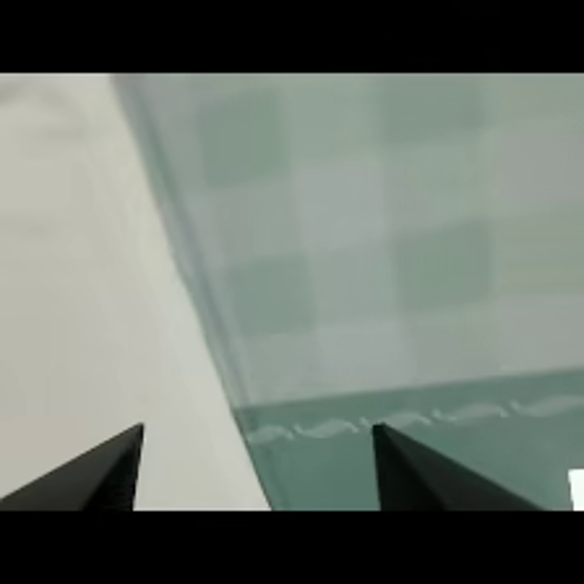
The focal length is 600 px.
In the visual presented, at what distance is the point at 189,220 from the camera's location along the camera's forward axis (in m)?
0.301

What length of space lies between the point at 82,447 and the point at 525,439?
26.0cm

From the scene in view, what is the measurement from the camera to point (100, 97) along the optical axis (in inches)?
11.35

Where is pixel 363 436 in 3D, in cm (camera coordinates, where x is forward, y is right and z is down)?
(32.1, 5.9, 6.0)

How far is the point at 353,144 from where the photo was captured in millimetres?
264

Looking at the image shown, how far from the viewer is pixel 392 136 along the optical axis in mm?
258

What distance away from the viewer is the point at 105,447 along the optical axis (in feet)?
0.565

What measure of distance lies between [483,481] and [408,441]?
0.031 m

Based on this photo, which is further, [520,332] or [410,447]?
[520,332]

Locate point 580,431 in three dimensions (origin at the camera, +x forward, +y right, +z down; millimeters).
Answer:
(287, 156, 51)

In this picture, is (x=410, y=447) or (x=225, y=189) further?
(x=225, y=189)

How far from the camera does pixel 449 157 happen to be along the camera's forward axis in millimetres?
256

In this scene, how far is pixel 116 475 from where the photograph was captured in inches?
6.48

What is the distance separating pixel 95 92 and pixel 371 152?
0.444 feet

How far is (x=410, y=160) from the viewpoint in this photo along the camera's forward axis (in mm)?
261

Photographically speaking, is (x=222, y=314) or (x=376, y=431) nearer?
(x=376, y=431)

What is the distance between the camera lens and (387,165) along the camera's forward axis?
0.264 meters

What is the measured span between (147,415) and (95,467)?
206 mm

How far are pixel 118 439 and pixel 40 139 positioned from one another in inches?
7.57

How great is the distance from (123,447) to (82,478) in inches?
1.00

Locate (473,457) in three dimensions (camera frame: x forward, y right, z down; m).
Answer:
(0.307, 0.113, 0.068)
